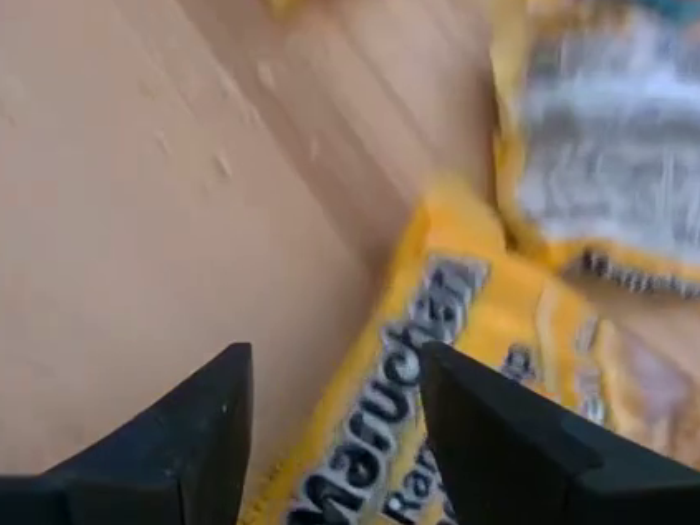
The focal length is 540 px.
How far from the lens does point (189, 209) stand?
0.523 feet

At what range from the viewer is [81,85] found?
15.8cm

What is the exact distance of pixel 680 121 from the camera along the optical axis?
190 millimetres

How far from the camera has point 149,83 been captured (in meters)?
0.17

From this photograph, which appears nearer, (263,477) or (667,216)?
(263,477)

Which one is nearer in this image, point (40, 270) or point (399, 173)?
point (40, 270)

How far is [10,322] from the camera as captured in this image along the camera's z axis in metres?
0.13

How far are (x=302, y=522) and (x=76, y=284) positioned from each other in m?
0.09

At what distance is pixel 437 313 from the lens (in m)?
0.14

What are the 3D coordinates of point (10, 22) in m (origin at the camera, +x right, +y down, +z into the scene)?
(-0.104, -0.074, 0.155)

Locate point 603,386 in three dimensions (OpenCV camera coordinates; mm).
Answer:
(64, 32, 145)

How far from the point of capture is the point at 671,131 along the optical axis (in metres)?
0.19

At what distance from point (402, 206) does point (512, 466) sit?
123 mm

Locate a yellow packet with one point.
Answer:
(419, 424)

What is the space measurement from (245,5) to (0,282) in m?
0.12

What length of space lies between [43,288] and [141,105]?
64mm

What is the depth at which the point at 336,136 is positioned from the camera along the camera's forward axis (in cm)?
18.7

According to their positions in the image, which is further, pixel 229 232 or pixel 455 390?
pixel 229 232
